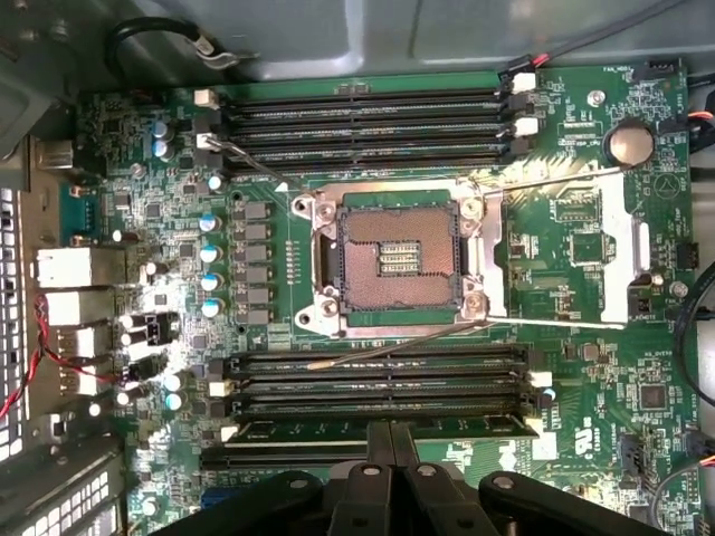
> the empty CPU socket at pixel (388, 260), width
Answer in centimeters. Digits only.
5.8
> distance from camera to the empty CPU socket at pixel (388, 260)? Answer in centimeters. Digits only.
21.7
